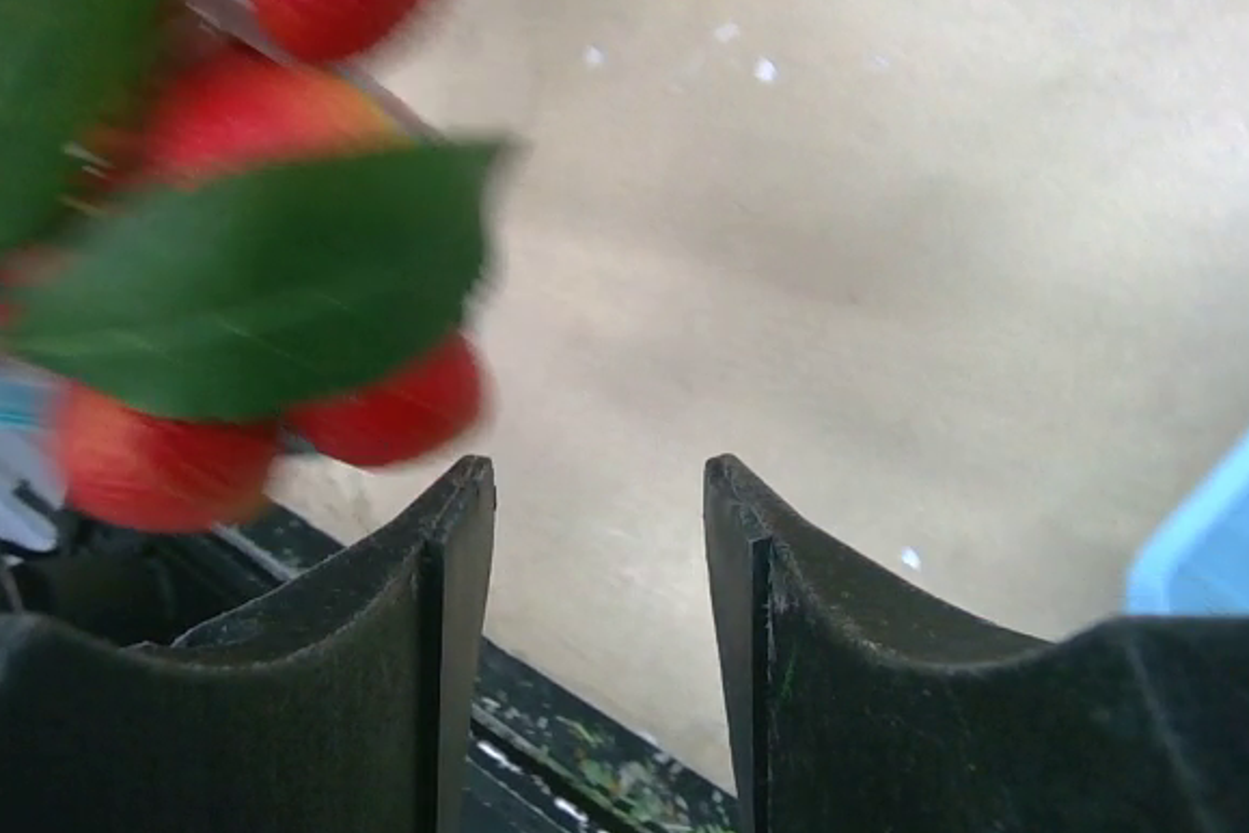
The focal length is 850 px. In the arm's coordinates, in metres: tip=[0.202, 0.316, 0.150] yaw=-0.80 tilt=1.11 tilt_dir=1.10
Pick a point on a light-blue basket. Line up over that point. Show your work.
Light-blue basket: pixel (1211, 562)
Where the gripper would land: (839, 477)
Gap right in the image ≈ 0.091 m
Gap up in the image ≈ -0.016 m
Image right, in the arm's axes = (cos(yaw), sin(yaw)) = (cos(-0.80), sin(-0.80)) = (0.697, -0.717)
Image up, in the arm's axes = (-sin(yaw), cos(yaw)) = (0.717, 0.697)
Move = gap right × image right + gap up × image up = 0.091 × (0.697, -0.717) + (-0.016) × (0.717, 0.697) = (0.052, -0.076) m
New position = tip + move = (0.202, 0.316) + (0.052, -0.076) = (0.254, 0.240) m
Distance to move = √(0.052² + (-0.076)²) = 0.092 m
Lined up already (within 0.02 m)? 0.092 ≥ 0.02, so no
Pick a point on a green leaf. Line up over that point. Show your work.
Green leaf: pixel (257, 292)
Where the gripper would land: (839, 477)
Gap right in the image ≈ -0.012 m
Gap up in the image ≈ 0.022 m
Image right, in the arm's axes = (cos(yaw), sin(yaw)) = (cos(-0.80), sin(-0.80)) = (0.697, -0.717)
Image up, in the arm's axes = (-sin(yaw), cos(yaw)) = (0.717, 0.697)
Move = gap right × image right + gap up × image up = -0.012 × (0.697, -0.717) + 0.022 × (0.717, 0.697) = (0.007, 0.024) m
New position = tip + move = (0.202, 0.316) + (0.007, 0.024) = (0.209, 0.340) m
Distance to move = √(0.007² + 0.024²) = 0.025 m
Lined up already (within 0.02 m)? 0.025 ≥ 0.02, so no
